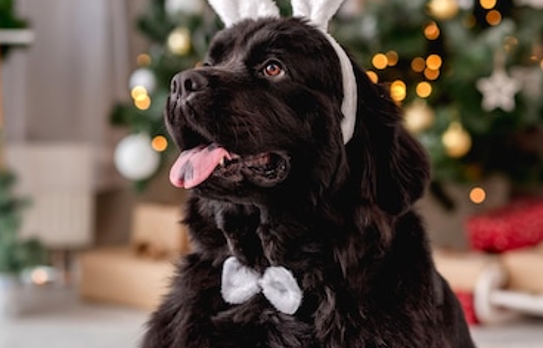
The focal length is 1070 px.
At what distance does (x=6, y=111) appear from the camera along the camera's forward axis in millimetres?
3803

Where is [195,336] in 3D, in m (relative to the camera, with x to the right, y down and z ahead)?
(-0.09, 0.19, 1.27)

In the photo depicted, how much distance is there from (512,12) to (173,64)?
1125 millimetres

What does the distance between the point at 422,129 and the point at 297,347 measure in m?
2.03

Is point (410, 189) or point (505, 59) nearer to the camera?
point (410, 189)

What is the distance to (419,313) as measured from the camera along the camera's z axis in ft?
4.07

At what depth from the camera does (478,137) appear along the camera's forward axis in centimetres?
339

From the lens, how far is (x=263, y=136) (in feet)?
3.86

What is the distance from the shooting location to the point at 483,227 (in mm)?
3231

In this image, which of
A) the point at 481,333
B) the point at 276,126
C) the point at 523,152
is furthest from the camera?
the point at 523,152

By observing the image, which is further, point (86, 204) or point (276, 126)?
point (86, 204)

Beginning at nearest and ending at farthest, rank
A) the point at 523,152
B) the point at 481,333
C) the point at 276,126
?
the point at 276,126 → the point at 481,333 → the point at 523,152

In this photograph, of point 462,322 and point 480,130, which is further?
point 480,130

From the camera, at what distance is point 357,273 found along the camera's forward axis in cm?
125

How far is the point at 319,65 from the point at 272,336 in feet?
1.05

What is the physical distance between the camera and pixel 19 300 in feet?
10.5

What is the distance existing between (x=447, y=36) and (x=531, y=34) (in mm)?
260

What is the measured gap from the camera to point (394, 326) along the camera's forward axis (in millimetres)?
1229

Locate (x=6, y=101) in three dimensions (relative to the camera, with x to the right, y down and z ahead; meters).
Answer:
(-0.93, -0.26, 3.81)

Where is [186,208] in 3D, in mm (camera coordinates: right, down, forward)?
(-105, 43, 1326)

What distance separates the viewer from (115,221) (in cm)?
417

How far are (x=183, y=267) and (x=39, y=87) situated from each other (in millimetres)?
2750

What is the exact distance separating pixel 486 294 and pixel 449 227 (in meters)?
1.14
